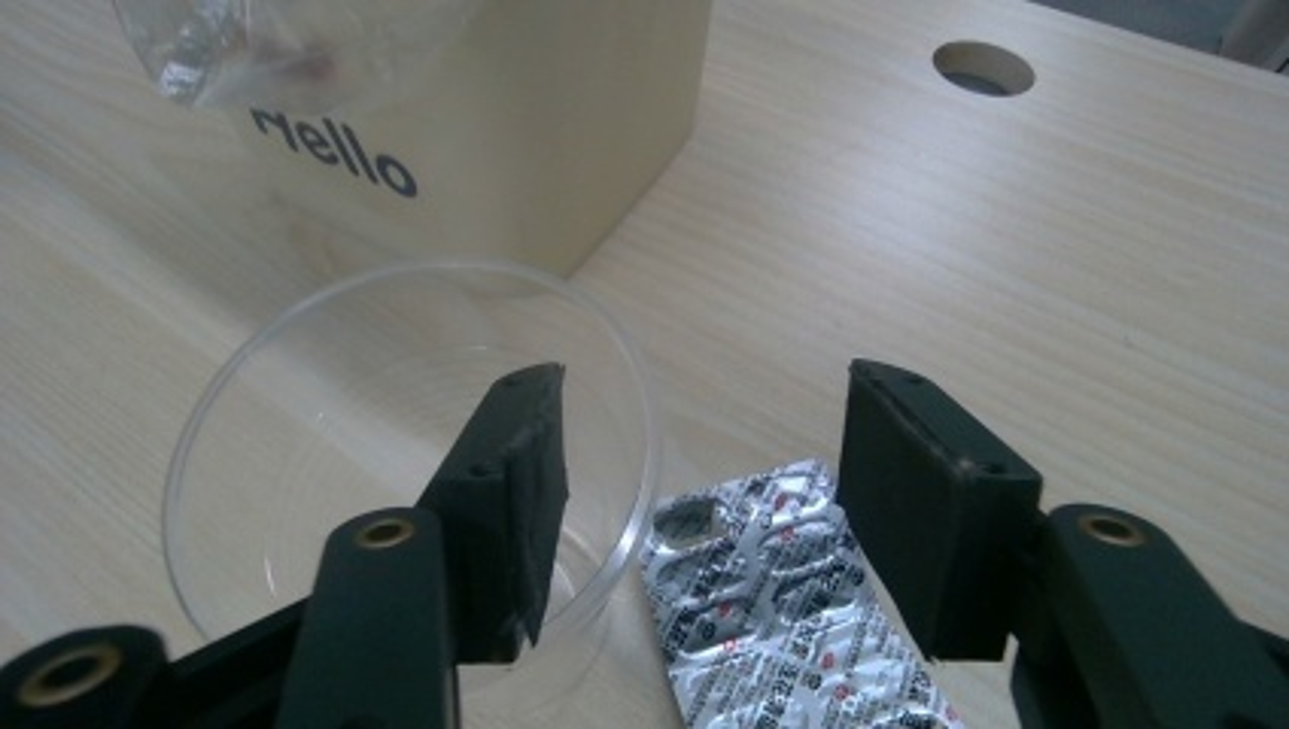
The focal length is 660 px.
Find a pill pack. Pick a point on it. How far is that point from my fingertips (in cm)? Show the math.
Where the fingertips would meet: at (695, 402), depth ≈ 11.2 cm
Pill pack: at (761, 605), depth ≈ 16.2 cm
Forward = object depth − fingertip depth = 16.2 − 11.2 = 5.0 cm
Right of the fingertips ≈ 2.0 cm
Down from the fingertips ≈ 5.3 cm
Straight-line distance = √(forward² + right² + down²) = √(5.0² + 2.0² + 5.3²) = 7.6 cm
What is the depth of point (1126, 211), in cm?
26.8
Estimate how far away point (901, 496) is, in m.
0.09
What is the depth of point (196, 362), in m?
0.21
